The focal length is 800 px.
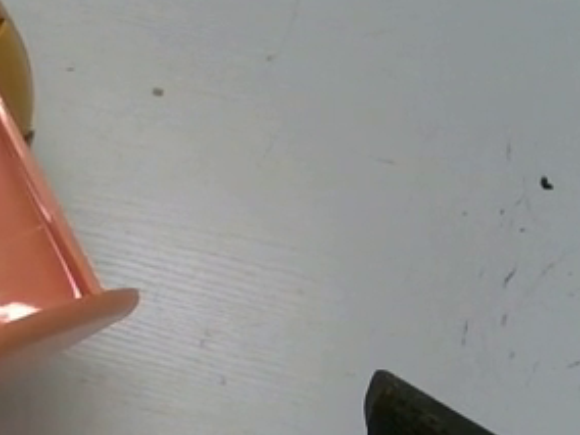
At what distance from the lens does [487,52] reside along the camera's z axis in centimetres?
54.2

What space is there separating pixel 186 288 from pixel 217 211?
0.167ft

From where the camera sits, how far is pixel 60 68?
0.486 m

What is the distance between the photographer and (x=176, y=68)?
0.500 metres

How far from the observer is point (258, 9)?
0.525 m

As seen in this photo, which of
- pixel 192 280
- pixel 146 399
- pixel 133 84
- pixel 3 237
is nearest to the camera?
pixel 3 237

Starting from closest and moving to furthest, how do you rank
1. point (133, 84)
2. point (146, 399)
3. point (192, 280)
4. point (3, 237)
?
point (3, 237) < point (146, 399) < point (192, 280) < point (133, 84)

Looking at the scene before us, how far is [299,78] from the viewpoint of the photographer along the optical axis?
51.2cm

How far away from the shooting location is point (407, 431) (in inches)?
4.98

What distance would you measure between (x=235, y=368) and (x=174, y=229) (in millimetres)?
88

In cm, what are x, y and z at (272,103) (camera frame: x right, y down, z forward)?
(-1.2, -6.9, 50.3)

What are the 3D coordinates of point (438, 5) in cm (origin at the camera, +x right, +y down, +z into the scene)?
(9.2, -13.4, 54.9)

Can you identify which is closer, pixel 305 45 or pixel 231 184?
pixel 231 184

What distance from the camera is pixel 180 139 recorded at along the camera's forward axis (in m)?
0.483

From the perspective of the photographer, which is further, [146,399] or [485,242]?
[485,242]

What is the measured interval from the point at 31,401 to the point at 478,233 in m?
0.277

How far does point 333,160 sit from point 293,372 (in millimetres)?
132

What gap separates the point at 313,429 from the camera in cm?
43.5

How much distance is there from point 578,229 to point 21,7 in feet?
1.201

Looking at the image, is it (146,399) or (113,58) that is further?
(113,58)

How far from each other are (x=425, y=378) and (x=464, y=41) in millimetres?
220

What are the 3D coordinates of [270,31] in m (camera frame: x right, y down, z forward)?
(-0.014, -0.116, 0.520)

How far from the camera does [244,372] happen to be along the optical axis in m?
0.439
